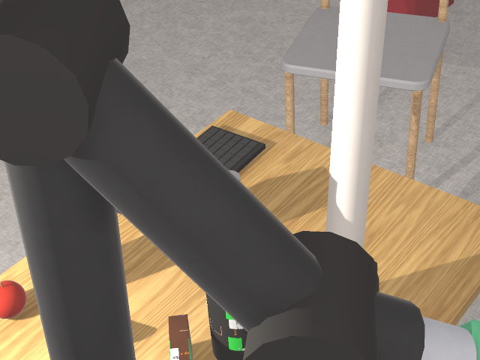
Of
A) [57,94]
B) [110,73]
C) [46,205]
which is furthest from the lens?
[46,205]

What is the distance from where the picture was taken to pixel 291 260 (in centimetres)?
52.2

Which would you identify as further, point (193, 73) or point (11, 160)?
point (193, 73)

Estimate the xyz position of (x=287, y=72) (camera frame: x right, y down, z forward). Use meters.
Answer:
(0.140, -0.317, 2.298)

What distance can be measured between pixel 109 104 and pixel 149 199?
64 mm

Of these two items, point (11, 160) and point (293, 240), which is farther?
point (293, 240)

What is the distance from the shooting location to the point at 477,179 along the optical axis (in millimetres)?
2545

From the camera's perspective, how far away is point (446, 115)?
2.849 meters

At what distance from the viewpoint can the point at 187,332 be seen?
1.080 m

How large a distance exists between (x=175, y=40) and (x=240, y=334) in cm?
253.0

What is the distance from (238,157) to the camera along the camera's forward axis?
58.69 inches

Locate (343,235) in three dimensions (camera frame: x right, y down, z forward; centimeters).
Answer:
(13.7, 7.3, 102.9)

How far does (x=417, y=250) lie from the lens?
4.220ft

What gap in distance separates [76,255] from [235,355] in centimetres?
58.0

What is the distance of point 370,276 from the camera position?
0.564 meters

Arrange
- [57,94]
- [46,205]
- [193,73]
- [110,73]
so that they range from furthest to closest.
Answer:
[193,73] → [46,205] → [110,73] → [57,94]

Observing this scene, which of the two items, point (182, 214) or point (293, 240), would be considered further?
point (293, 240)

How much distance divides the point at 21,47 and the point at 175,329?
27.87 inches

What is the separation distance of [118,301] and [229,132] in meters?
0.972

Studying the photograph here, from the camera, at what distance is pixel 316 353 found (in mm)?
503

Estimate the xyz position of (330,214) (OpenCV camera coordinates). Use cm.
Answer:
(11.9, 4.6, 102.7)

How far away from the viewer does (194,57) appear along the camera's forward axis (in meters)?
3.308

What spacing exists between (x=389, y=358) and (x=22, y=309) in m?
0.804
